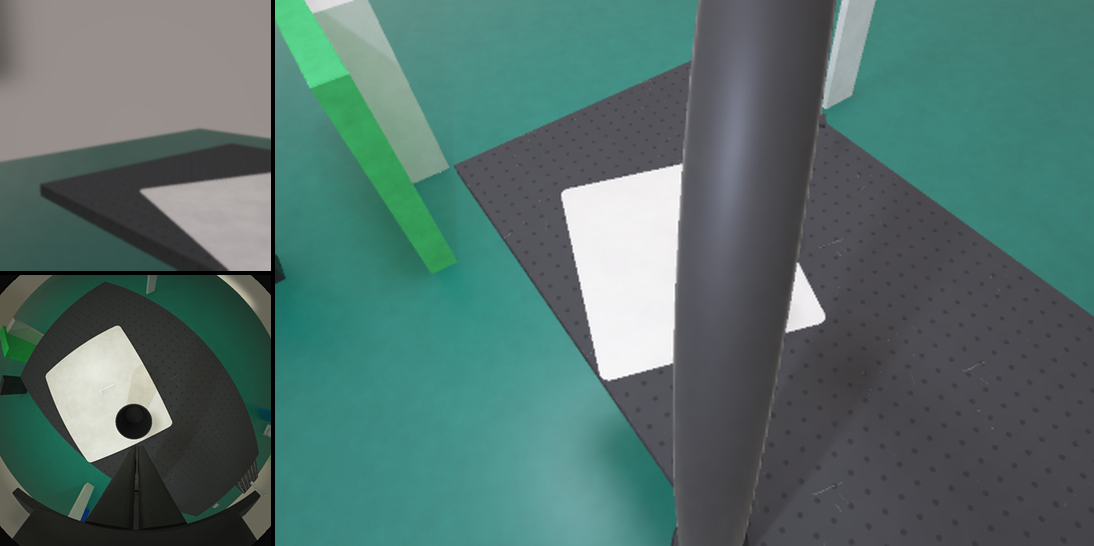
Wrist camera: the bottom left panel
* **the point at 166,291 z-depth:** 96.3 cm
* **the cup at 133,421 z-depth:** 34.4 cm
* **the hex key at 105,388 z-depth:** 33.3 cm
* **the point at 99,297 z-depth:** 27.8 cm
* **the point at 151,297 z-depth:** 99.5 cm
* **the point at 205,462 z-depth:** 37.4 cm
